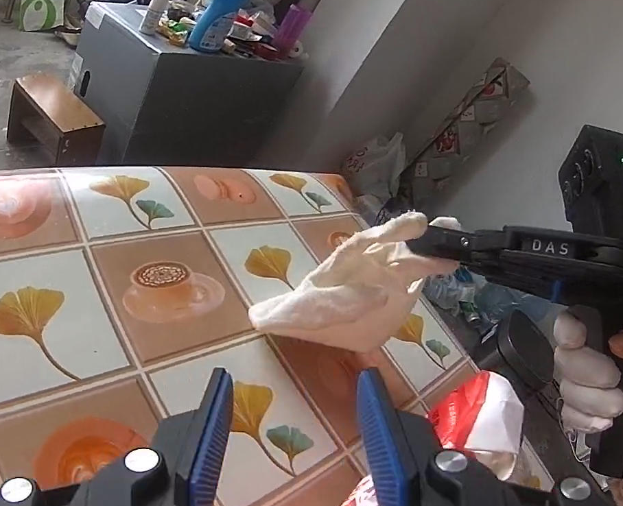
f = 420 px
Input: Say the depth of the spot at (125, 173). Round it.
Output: Approx. 34 cm
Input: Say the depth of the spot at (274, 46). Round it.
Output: Approx. 112 cm
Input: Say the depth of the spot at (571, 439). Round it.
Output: Approx. 130 cm
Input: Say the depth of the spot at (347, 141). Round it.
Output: Approx. 148 cm
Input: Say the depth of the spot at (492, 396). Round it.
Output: Approx. 20 cm
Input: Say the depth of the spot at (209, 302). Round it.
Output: Approx. 29 cm
